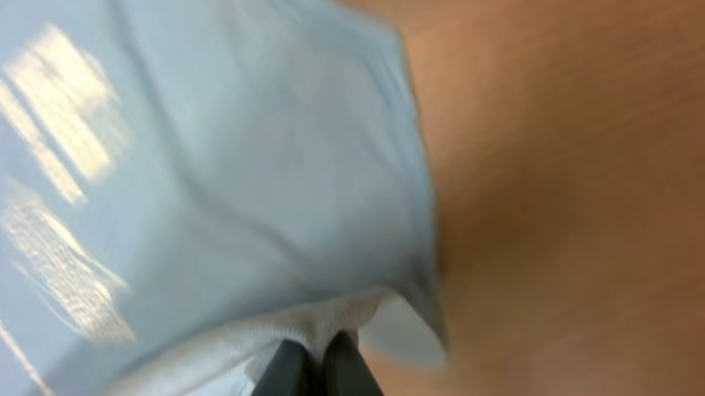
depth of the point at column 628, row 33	22 cm
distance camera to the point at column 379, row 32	24 cm
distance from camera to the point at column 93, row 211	28 cm
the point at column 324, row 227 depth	26 cm
